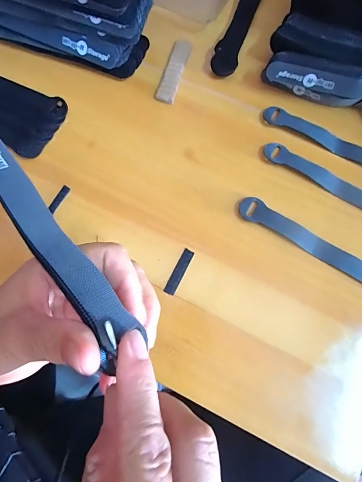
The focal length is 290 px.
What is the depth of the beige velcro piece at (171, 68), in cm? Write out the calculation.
Endpoints: (184, 40), (162, 102)
Physical size ~ 7.7 cm
Size in the image = sqrt((184 - 162)**2 + (102 - 40)**2) = 66 px
Distance = focal length * physical size / size in the image = 290 * 7.7 / 66 = 33.8 cm
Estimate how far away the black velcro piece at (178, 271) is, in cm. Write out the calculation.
Endpoints: (189, 250), (167, 294)
Physical size ~ 4.7 cm
Size in the image = sqrt((189 - 167)**2 + (294 - 250)**2) = 49 px
Distance = focal length * physical size / size in the image = 290 * 4.7 / 49 = 27.8 cm
